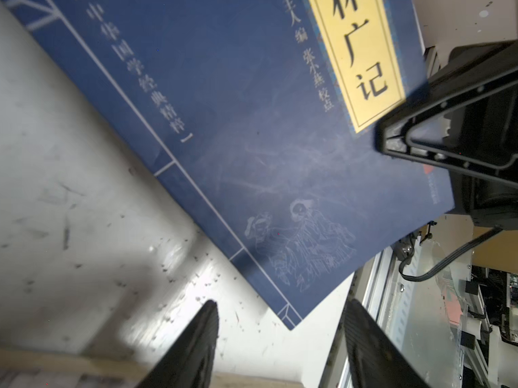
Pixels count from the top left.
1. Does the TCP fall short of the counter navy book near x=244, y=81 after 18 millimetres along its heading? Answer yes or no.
yes
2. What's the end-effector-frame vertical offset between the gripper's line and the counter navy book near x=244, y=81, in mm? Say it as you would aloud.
eighty millimetres up
